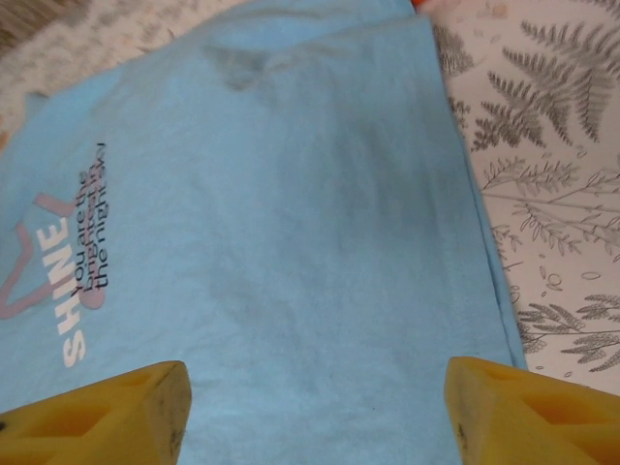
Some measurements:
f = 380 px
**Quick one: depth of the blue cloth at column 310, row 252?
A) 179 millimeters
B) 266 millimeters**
B)

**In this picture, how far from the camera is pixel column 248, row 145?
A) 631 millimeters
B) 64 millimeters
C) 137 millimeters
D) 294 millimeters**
D)

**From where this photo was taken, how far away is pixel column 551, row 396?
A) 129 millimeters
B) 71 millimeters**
B)

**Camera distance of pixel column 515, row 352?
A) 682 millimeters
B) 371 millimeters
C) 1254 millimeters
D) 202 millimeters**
D)

